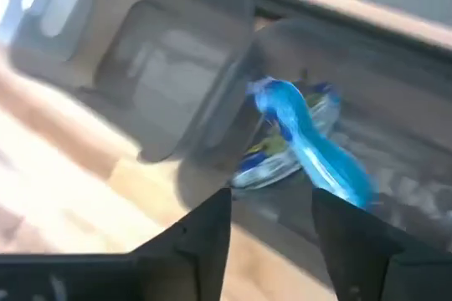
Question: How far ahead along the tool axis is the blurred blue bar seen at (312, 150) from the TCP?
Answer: ~8.0 cm

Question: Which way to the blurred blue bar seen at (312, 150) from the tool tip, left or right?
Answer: right

